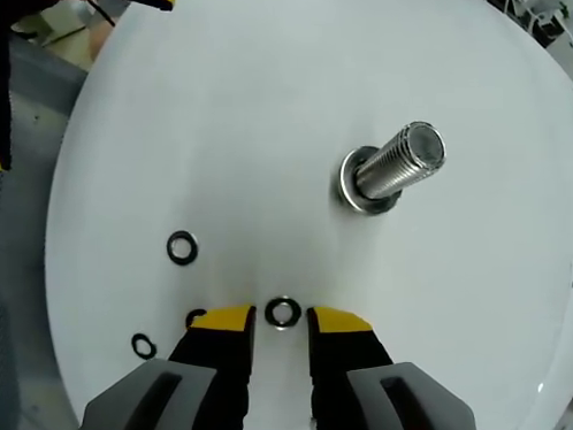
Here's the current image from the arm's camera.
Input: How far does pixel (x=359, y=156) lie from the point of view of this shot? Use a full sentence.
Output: The picture puts pixel (x=359, y=156) at a depth of 118 mm.
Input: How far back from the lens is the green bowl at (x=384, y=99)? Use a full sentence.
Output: I don't see any green bowl in this image.
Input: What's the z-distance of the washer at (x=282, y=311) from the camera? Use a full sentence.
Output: Measured from the camera, the washer at (x=282, y=311) is 125 mm away.
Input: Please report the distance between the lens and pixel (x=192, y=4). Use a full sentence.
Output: The scene depth at pixel (x=192, y=4) is 148 mm.
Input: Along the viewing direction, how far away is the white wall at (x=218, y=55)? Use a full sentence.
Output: I can't answer that: there isn't a white wall in the photo.
